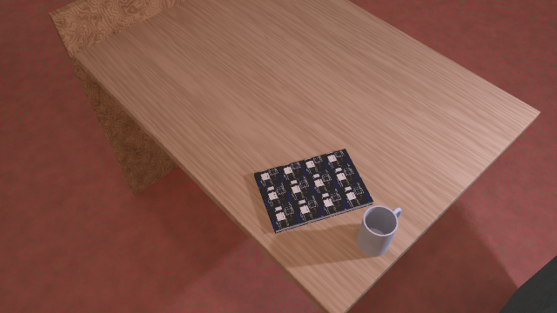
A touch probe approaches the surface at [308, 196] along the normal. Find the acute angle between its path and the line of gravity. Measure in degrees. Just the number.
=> 0
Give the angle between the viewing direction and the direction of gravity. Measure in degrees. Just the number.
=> 37
